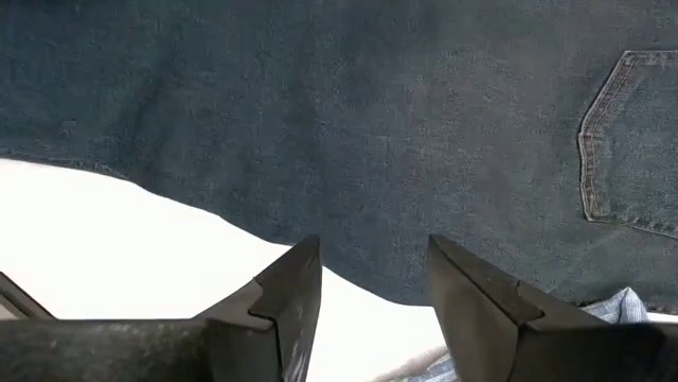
Along the hand's up/down axis, how far is the denim located at (x=363, y=122) from the gripper's pointing line, in metres?
Answer: Up by 0.012 m.
Along the hand's up/down axis, how far is the sewn pocket from the gripper's pointing line, in metres?
Answer: Up by 0.013 m.
Operator question: is the sewn pocket on the right of the gripper?
Answer: Yep.
How far back from the lens is the sewn pocket, in metres?
Answer: 0.257 m.
Along the viewing direction, how far away is the denim located at (x=363, y=122), in metres?
Answer: 0.273 m.
